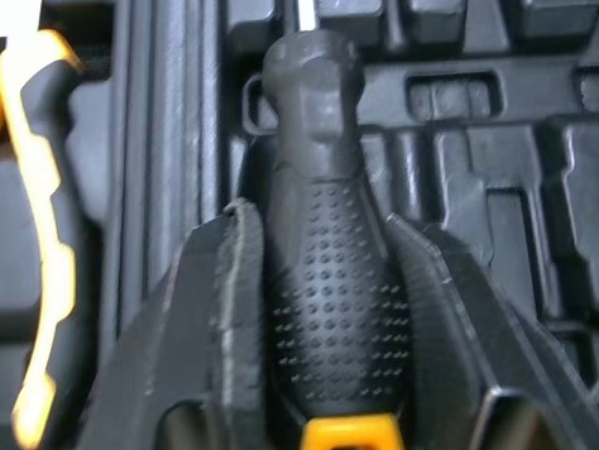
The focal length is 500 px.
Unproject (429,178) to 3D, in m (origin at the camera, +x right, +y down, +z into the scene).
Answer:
(0.032, -0.011, 0.121)

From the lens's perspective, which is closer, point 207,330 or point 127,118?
point 207,330

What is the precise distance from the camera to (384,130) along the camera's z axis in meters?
0.12

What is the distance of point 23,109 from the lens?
12.4cm

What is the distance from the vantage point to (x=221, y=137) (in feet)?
0.39

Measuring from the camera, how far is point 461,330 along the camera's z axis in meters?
0.06

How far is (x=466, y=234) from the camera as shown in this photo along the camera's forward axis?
11.6cm

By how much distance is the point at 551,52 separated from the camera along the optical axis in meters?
0.13

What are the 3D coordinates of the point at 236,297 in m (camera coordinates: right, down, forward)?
(-0.008, 0.009, 0.064)

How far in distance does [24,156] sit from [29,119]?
0.033 feet

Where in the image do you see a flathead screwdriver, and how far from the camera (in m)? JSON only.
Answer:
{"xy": [335, 304], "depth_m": 0.074}

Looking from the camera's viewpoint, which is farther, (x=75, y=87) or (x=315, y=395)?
(x=75, y=87)

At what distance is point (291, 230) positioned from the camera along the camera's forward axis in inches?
3.14

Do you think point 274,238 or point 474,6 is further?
point 474,6

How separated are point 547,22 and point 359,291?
0.10m

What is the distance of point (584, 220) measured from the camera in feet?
0.37

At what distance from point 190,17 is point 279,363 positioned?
97 millimetres

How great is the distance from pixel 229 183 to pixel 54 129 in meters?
0.05
